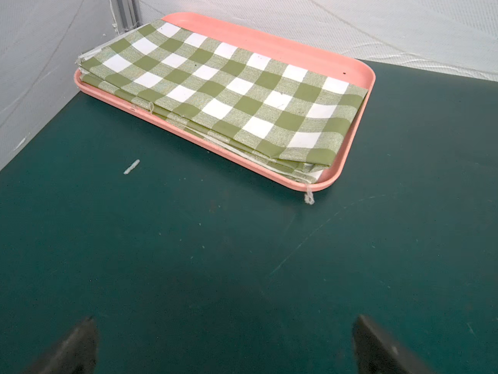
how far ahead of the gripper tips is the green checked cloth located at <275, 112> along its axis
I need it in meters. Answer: Something like 0.193 m.
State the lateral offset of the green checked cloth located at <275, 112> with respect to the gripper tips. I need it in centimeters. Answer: For the green checked cloth located at <275, 112>: 4.9 cm right.
